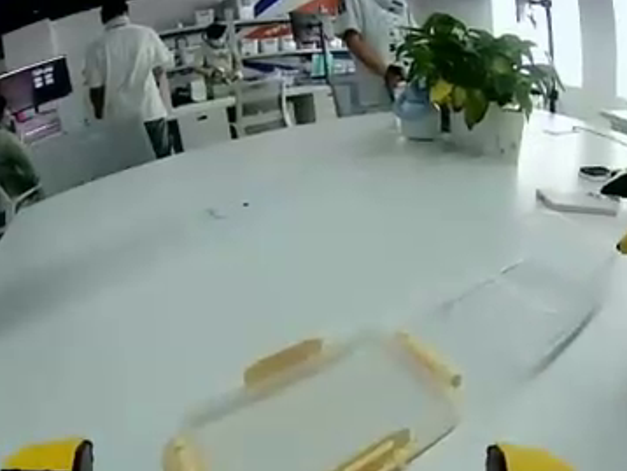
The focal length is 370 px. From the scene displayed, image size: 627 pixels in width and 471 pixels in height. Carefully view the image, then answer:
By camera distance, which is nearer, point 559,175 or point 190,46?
point 559,175

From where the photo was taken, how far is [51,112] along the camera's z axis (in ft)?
8.340

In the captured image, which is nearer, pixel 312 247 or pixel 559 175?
pixel 312 247

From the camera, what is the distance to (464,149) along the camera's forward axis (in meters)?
0.832

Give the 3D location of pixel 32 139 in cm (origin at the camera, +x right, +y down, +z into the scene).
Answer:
(-239.3, -91.2, 245.5)

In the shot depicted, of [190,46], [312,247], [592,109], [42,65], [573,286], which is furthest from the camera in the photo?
[190,46]

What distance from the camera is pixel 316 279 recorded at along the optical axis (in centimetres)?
37.7

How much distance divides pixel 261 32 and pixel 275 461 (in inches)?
235.41

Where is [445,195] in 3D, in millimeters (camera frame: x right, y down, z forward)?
(210, -67, 565)

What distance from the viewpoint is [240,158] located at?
0.891m

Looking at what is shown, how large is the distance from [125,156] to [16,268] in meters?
0.880

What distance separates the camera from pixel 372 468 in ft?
0.553

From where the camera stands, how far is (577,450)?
0.547ft

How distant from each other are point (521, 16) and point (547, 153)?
68.36 inches

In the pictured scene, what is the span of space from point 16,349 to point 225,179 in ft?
1.715

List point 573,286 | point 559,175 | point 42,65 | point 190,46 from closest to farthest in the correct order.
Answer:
point 573,286
point 559,175
point 42,65
point 190,46

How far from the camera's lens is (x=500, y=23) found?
4.503m

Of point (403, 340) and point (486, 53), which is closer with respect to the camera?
point (403, 340)

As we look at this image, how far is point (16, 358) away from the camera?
0.283m

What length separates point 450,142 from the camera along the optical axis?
0.894m

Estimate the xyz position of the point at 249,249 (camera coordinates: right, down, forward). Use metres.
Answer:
(-0.078, 0.017, 0.447)

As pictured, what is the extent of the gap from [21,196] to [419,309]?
2440 mm

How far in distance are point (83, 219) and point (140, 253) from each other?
289mm
